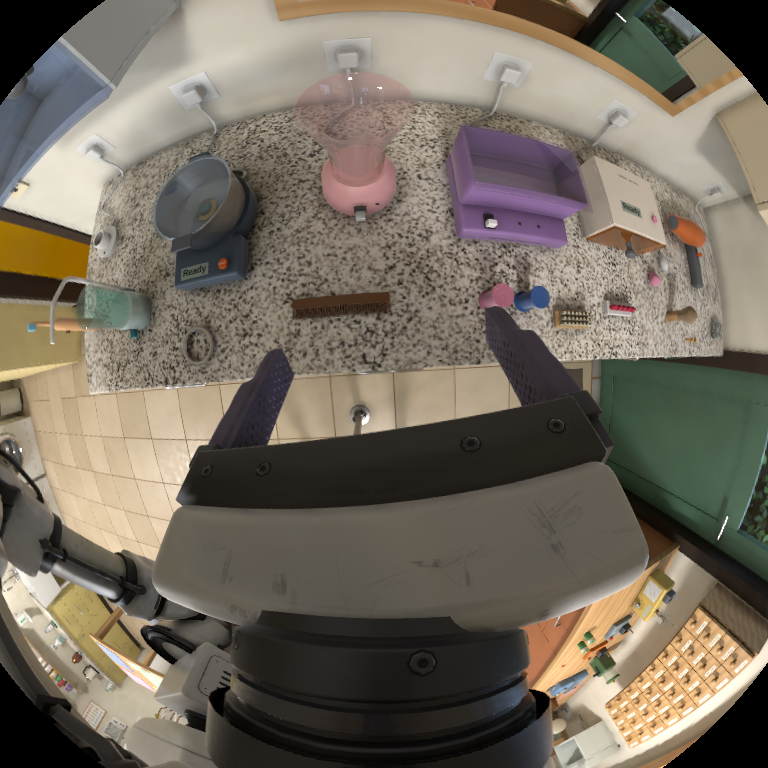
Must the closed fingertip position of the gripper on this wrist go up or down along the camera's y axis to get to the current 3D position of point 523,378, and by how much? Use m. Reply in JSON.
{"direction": "down", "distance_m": 0.020}

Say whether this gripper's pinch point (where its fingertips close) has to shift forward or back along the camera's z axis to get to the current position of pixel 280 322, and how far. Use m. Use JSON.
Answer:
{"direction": "forward", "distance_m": 0.294}

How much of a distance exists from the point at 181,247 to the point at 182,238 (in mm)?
15

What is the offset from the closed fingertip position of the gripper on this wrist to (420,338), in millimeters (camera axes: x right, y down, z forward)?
(60, -52, 308)

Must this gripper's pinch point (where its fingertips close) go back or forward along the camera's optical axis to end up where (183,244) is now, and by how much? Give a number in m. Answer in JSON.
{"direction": "forward", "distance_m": 0.162}

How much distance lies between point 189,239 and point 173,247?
3.2cm

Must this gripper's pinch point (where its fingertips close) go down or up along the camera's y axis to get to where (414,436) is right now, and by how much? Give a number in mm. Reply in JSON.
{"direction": "down", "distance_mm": 34}

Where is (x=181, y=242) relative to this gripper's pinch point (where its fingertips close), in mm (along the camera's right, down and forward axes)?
(-299, -187, 161)

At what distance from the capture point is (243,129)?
382 millimetres

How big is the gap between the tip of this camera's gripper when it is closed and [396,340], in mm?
311

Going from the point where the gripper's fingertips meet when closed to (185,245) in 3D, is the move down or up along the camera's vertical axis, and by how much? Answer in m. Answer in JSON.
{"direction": "up", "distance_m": 0.180}

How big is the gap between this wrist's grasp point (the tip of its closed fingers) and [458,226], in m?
0.375

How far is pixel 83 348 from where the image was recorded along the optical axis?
4.023 feet

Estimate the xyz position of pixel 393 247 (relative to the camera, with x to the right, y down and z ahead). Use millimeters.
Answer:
(16, -226, 437)

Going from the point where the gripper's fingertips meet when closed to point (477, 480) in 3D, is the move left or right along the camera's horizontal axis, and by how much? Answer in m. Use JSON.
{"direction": "right", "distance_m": 0.019}

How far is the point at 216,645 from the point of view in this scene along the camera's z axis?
0.651 ft

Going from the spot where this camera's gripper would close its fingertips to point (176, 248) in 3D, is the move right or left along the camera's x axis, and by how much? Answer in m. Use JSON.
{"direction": "left", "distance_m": 0.308}

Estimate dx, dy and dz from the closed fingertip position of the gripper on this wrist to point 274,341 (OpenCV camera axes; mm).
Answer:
(-182, -48, 298)

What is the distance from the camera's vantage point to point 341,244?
1.420 ft
